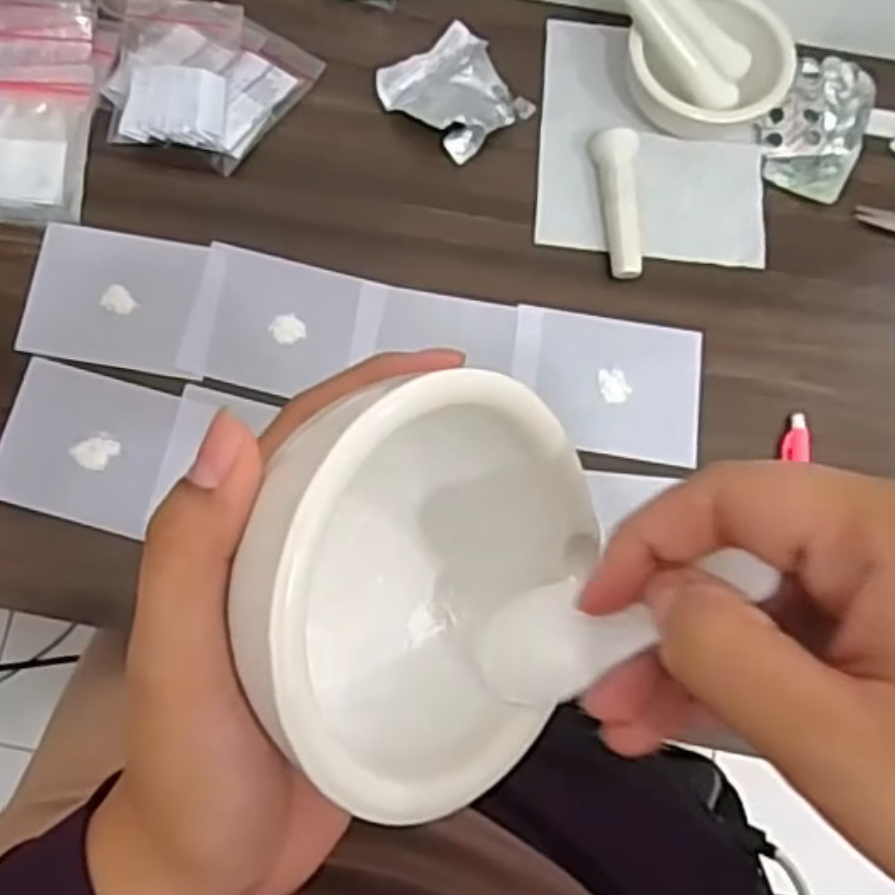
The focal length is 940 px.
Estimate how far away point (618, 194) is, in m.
0.560
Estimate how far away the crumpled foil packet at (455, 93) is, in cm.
59.4
